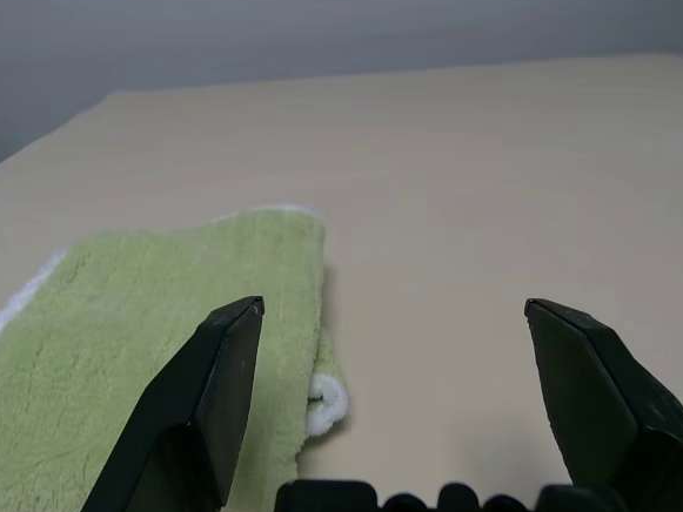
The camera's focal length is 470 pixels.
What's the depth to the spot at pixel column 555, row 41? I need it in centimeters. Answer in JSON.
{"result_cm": 72.1}

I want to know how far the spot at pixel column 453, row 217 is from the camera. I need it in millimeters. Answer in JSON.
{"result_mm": 324}

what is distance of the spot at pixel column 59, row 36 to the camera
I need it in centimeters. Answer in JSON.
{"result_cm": 73.5}

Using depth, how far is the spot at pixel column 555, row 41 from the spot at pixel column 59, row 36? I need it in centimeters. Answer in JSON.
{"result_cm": 77.5}

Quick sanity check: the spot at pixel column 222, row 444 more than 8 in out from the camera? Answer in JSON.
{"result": false}

